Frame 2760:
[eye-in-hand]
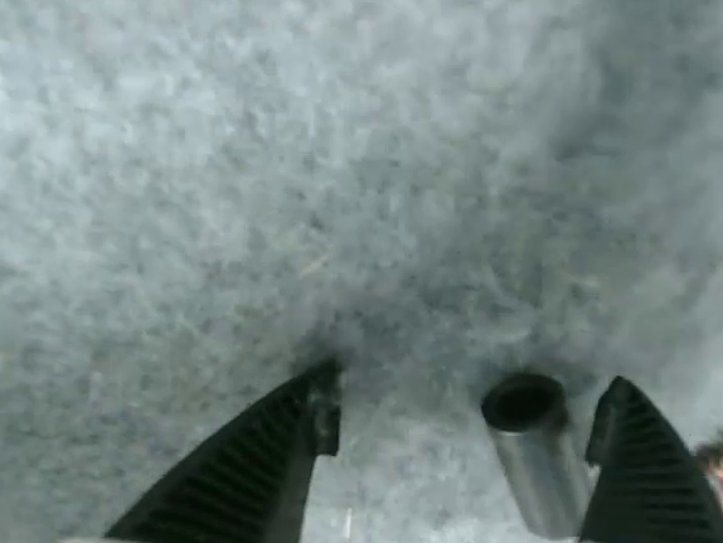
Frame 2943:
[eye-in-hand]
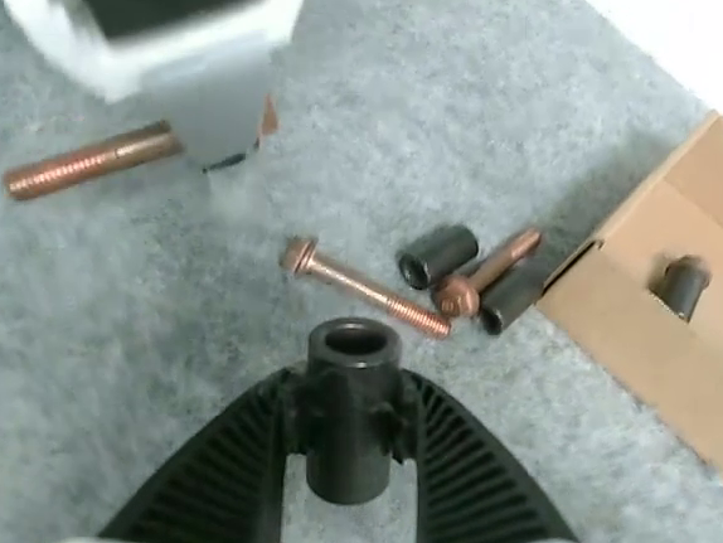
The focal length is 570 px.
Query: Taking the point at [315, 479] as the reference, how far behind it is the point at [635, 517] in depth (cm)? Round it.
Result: 10 cm
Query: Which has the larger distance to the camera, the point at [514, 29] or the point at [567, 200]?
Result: the point at [514, 29]
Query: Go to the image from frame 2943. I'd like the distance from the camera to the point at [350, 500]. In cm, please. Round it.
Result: 12 cm
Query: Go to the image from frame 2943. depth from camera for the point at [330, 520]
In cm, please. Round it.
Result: 19 cm
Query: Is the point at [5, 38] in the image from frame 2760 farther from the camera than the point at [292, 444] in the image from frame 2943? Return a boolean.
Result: false
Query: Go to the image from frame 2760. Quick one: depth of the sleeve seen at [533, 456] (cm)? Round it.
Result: 12 cm
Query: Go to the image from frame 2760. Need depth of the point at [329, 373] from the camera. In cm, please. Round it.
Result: 11 cm
